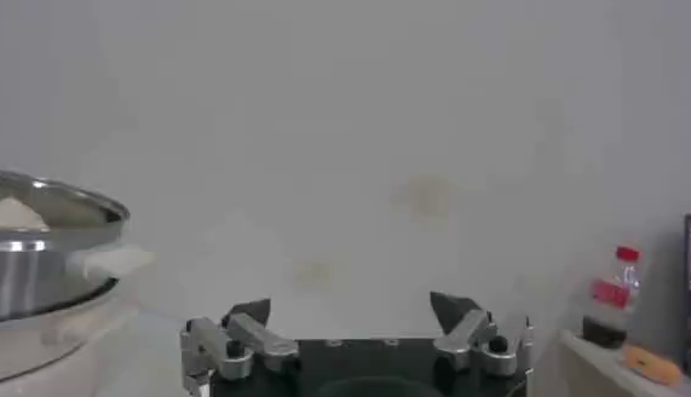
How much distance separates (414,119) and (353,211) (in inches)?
7.26

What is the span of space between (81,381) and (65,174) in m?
0.439

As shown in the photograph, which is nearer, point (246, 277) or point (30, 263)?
point (30, 263)

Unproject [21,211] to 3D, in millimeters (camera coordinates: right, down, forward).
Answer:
(-387, 15, 454)

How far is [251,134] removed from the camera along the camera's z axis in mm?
676

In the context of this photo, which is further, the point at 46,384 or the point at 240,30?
the point at 240,30

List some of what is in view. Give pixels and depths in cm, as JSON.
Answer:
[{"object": "steamer", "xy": [17, 264], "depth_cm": 29.7}]

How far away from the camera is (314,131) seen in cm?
67.2

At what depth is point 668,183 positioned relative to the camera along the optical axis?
67.3cm

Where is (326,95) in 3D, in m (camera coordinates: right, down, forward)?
(-0.033, -0.173, 0.666)

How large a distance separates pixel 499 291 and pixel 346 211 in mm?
301

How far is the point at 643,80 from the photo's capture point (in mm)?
656

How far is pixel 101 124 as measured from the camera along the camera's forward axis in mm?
680

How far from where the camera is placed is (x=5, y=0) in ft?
2.168

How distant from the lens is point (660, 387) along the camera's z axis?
1.689ft

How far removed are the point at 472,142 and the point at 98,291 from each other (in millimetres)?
571

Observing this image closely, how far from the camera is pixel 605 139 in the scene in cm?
66.5
